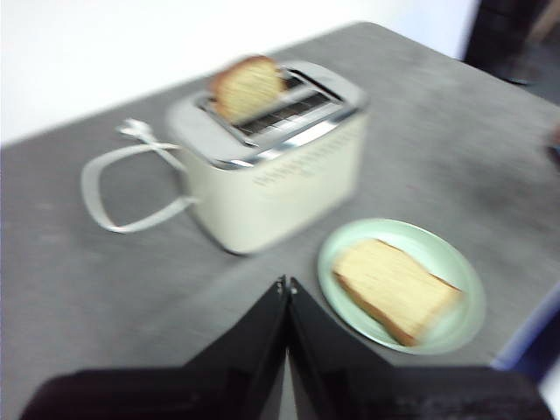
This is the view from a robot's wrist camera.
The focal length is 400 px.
How wide must the gripper open to fit around the plate located at (458, 325)? [cm] Answer: Approximately 22.6 centimeters.
What's the actual width across the bread located at (386, 282)? [cm] Answer: Approximately 13.9 centimeters.
